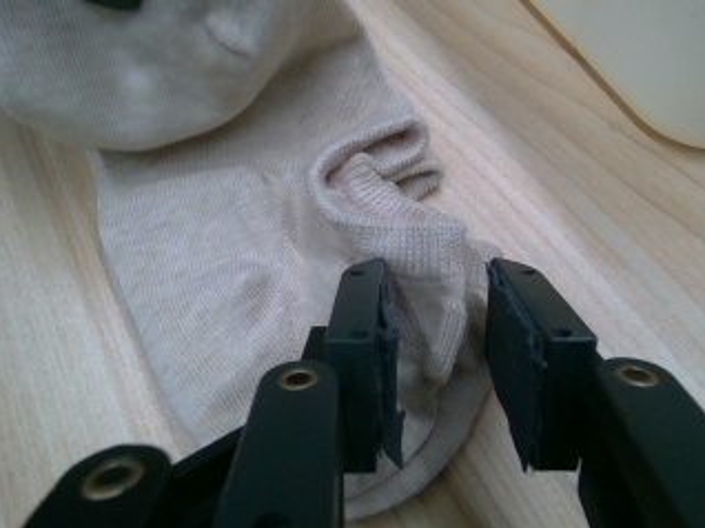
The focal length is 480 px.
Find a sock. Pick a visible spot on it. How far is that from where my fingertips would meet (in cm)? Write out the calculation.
Where the fingertips would meet: at (434, 294), depth ≈ 11.2 cm
Sock: at (273, 183), depth ≈ 11.0 cm
Ahead = object depth − fingertip depth = 11.0 − 11.2 = -0.2 cm
Right of the fingertips ≈ -3.7 cm
Down from the fingertips ≈ -2.6 cm
Straight-line distance = √(ahead² + right² + down²) = √((-0.2)² + (-3.7)² + (-2.6)²) = 4.5 cm
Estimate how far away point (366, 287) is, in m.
0.08
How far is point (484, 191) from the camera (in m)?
0.13
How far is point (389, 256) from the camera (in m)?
0.09
